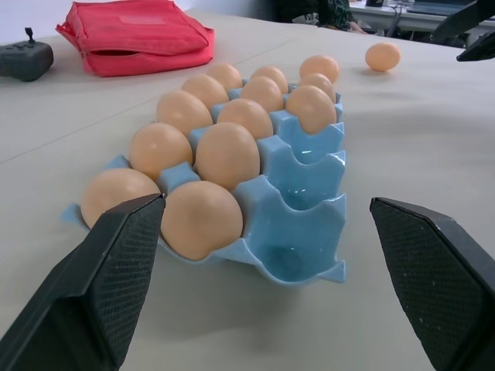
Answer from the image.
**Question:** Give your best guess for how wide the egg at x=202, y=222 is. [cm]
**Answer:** 3.6

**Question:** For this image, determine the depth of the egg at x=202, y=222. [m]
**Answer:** 0.133

